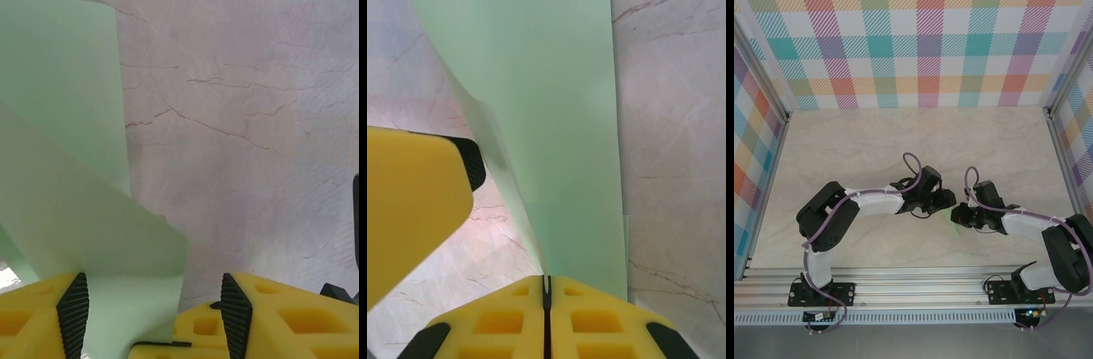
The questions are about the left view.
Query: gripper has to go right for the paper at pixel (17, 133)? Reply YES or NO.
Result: NO
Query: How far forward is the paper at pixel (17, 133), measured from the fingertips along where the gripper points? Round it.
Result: 0.02 meters more.
